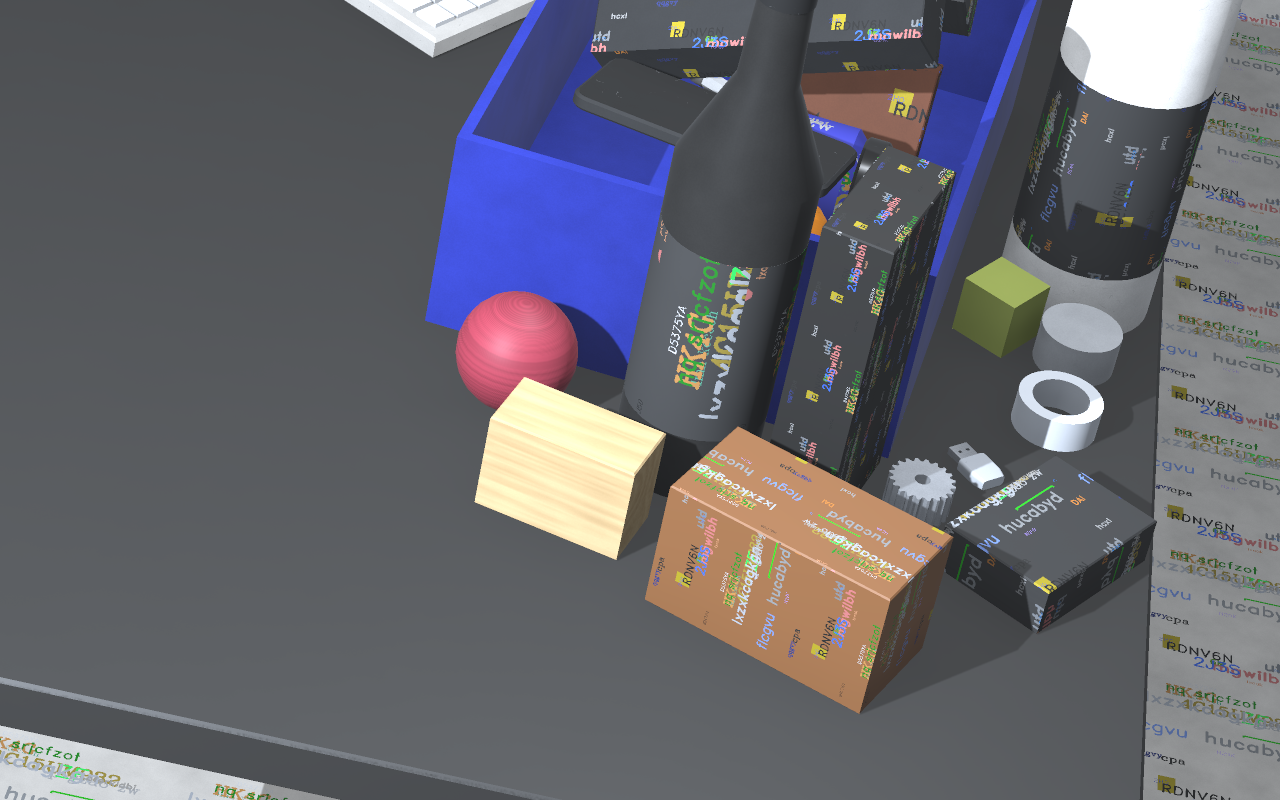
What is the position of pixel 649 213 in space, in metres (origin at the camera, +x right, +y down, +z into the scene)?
(0.005, -0.097, 2.077)

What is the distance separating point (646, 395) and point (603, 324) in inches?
3.69

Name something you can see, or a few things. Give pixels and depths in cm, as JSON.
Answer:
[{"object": "block", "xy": [1001, 307], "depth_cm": 220.3}, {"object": "ball", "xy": [515, 346], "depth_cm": 205.7}]

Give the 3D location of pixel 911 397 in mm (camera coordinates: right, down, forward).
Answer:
(148, -1, 2173)

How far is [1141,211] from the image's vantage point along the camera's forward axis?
2.199 meters

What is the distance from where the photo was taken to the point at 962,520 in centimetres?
204.6

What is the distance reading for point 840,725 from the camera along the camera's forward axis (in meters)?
1.946

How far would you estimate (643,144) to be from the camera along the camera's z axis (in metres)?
2.321

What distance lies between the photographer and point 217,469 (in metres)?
2.020

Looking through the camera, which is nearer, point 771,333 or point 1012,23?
point 771,333

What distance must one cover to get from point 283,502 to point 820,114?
18.50 inches

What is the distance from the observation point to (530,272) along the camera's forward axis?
6.945 ft

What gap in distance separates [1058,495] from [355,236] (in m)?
0.419

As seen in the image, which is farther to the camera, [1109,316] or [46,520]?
[1109,316]

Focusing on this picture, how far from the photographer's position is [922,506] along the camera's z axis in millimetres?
2074

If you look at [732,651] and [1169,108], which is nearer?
[732,651]

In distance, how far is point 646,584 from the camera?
2.006m

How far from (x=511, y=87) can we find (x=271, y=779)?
46.2 cm
